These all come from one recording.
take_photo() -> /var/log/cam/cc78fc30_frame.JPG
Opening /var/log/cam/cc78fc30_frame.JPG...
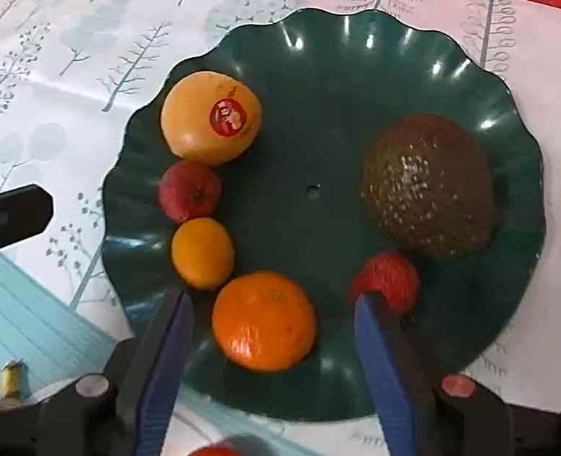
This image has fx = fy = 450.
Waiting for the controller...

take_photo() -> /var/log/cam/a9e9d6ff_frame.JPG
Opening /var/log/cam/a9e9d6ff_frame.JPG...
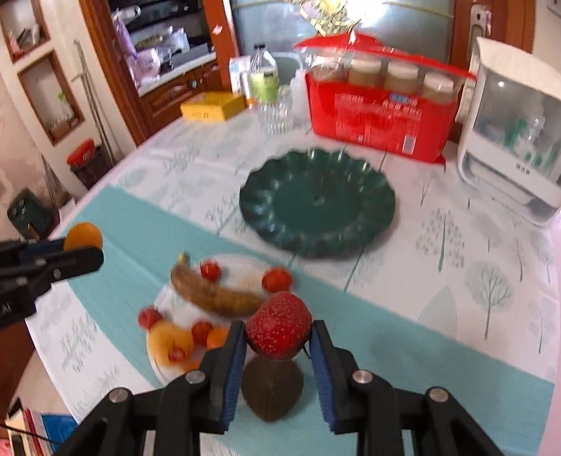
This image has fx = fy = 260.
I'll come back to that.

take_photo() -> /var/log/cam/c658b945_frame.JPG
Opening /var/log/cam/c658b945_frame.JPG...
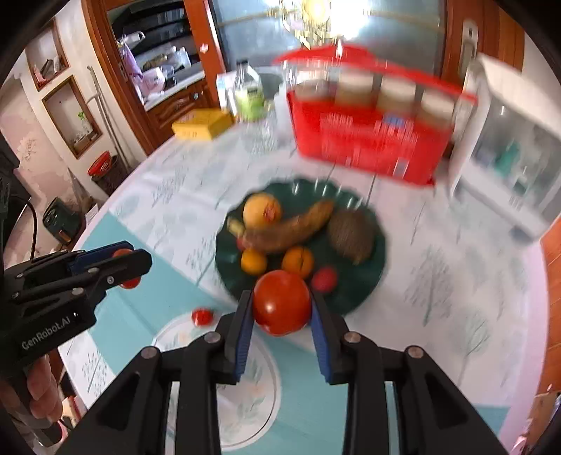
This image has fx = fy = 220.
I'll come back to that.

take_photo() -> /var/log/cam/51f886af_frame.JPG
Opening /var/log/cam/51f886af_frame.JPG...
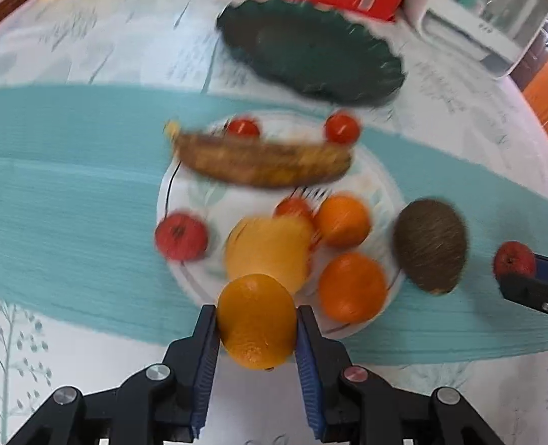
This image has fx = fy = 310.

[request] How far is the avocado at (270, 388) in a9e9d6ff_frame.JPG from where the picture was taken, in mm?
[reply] 192
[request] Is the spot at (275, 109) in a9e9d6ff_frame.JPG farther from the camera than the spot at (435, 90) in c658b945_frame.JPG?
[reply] Yes
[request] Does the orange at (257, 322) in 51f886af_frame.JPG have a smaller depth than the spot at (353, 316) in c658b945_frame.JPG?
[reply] Yes
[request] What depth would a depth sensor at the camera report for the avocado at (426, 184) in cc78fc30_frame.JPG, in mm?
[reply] 178
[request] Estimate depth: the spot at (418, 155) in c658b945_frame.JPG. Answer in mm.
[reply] 284
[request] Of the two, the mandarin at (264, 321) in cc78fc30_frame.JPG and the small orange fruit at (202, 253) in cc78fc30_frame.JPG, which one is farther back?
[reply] small orange fruit
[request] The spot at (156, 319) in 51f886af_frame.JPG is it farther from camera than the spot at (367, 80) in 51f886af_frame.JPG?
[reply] No
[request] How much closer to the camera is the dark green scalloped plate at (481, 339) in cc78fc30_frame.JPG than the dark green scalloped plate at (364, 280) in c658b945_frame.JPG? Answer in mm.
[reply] 77
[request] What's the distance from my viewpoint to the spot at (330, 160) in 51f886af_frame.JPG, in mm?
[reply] 233
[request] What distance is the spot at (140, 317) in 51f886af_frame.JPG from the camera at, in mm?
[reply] 177
